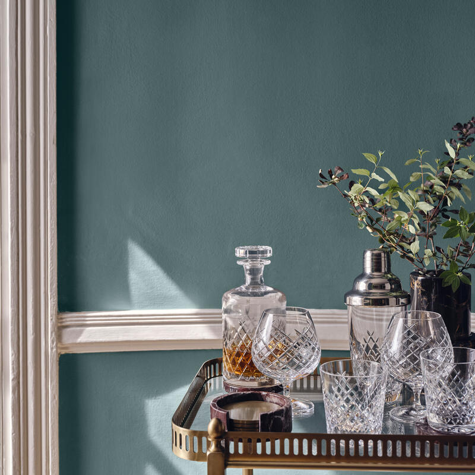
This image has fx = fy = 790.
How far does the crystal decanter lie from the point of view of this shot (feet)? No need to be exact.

4 ft

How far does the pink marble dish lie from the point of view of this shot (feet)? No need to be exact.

4 ft

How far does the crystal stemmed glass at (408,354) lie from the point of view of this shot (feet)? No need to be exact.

4 ft

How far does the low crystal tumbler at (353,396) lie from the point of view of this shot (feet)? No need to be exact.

3 ft

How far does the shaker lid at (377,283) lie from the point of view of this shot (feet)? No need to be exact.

4 ft

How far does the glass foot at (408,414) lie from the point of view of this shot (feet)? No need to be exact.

4 ft

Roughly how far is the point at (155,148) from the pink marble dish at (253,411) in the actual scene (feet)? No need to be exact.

2 ft

